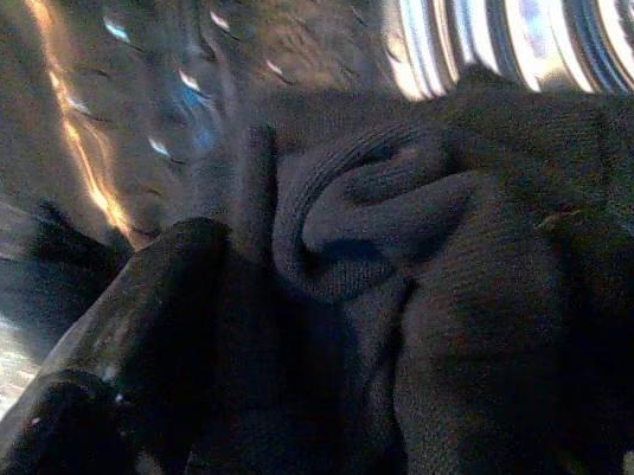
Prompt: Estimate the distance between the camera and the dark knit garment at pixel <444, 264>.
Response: I'd estimate 0.074 m.

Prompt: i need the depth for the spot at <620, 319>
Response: I'd estimate 0.075 m.

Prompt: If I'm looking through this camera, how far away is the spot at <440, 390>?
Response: 0.070 m from the camera.

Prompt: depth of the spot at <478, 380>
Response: It's about 0.070 m away.

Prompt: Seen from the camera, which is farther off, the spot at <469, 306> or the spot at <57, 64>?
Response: The spot at <57, 64> is more distant.

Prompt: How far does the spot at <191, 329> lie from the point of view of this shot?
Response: It's 0.074 m away.

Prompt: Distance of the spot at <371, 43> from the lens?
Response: Its depth is about 0.400 m.

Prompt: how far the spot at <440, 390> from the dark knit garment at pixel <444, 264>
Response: roughly 0.019 m

